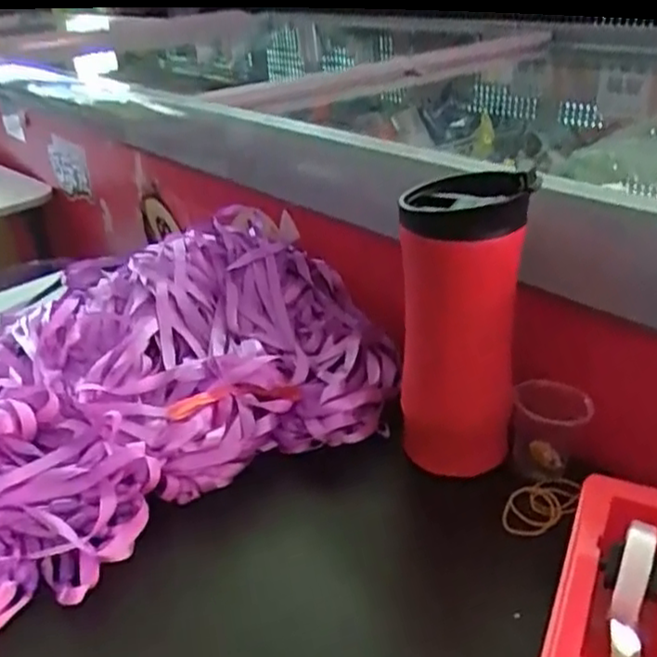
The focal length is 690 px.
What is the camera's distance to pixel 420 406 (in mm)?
460

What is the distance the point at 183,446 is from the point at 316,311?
0.21 metres

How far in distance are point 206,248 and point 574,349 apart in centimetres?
35.6

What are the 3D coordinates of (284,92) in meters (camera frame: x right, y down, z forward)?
(-0.064, -0.342, 1.001)

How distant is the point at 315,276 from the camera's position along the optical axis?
2.171 ft

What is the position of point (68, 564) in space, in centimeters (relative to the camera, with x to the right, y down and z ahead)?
(-15.9, 14.4, 42.2)

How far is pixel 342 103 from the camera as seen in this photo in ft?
3.73

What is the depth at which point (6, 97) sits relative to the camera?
158.6 centimetres

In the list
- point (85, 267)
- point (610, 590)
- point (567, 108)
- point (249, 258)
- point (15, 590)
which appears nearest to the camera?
point (610, 590)

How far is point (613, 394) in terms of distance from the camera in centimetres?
45.8

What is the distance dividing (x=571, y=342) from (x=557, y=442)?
83 millimetres

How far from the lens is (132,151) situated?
101.2cm

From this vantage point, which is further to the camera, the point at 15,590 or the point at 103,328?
the point at 103,328

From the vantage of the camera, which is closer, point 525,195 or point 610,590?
point 610,590

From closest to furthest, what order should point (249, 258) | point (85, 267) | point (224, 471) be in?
point (224, 471)
point (249, 258)
point (85, 267)

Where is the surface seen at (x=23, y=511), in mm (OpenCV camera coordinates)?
(-188, 113, 427)

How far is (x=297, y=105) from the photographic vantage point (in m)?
1.04

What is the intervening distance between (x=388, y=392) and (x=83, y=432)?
22.1 cm

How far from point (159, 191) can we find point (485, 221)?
71.8 centimetres

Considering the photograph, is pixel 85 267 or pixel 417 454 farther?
pixel 85 267

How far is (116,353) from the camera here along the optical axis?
0.53 m

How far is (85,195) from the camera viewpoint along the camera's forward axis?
1.26 metres
